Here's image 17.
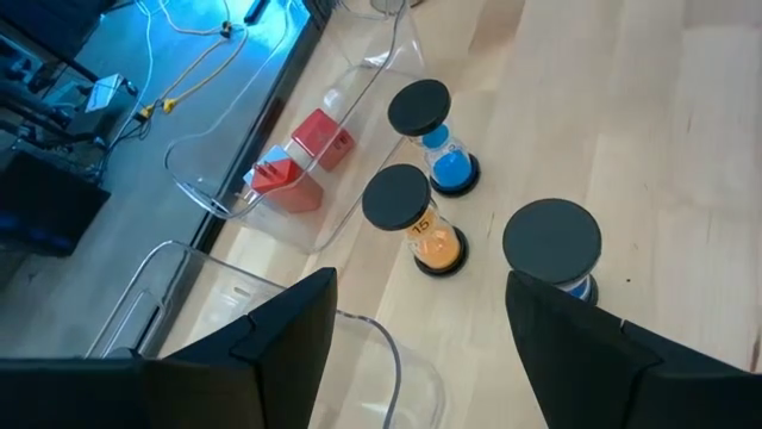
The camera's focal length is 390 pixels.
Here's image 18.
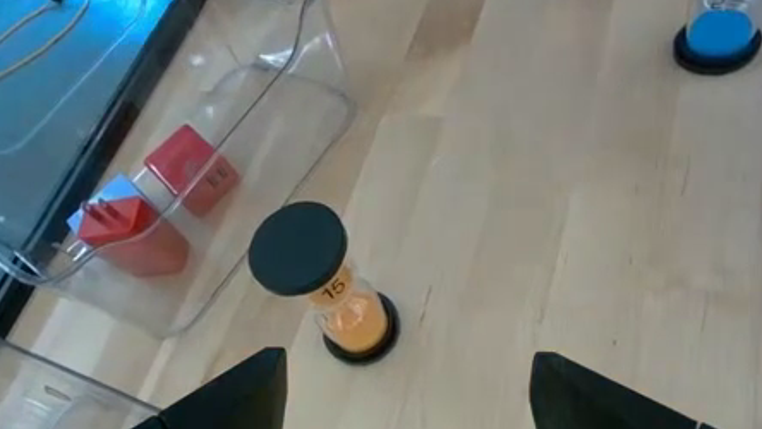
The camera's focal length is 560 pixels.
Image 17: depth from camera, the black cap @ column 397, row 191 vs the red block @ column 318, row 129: closer
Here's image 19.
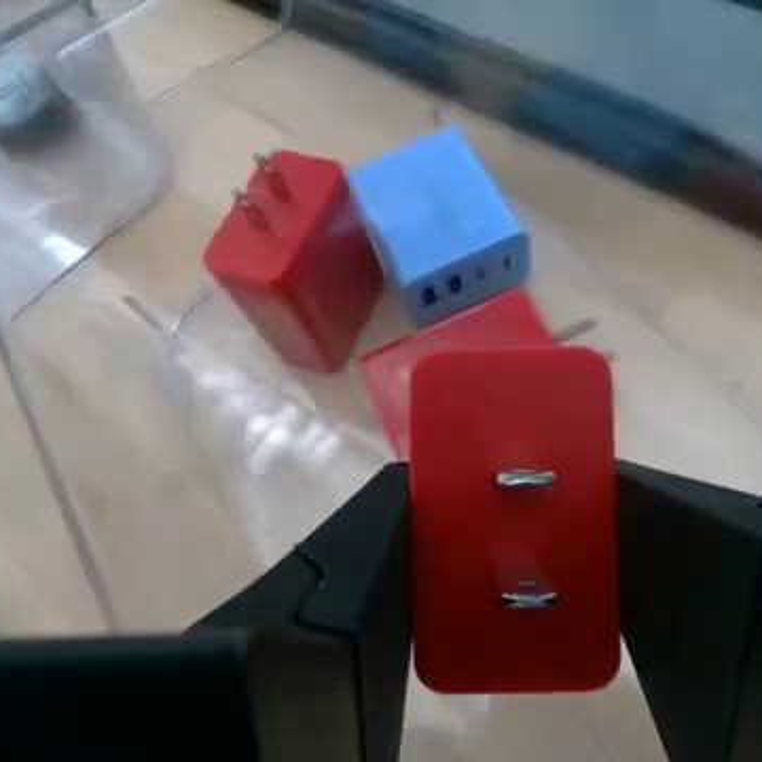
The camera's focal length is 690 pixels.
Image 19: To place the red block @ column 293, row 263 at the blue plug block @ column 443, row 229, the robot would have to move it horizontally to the right in the image.
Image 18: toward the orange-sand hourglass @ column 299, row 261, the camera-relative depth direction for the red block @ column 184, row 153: closer
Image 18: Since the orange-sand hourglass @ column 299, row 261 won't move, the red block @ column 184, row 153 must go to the right in the image to meet it.
